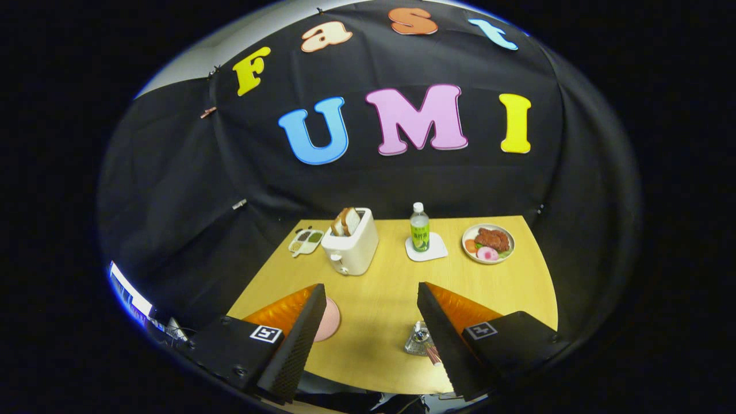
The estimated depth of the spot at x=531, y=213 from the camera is 73.0 cm.
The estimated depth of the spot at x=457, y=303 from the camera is 10.4 cm.
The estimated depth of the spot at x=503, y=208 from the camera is 75.3 cm.
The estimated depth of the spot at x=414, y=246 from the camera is 63.3 cm.
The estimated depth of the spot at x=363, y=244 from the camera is 60.5 cm.
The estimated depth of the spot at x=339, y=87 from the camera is 56.9 cm.
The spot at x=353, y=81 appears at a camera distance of 54.4 cm.
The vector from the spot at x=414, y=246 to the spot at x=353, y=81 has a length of 75.2 cm.
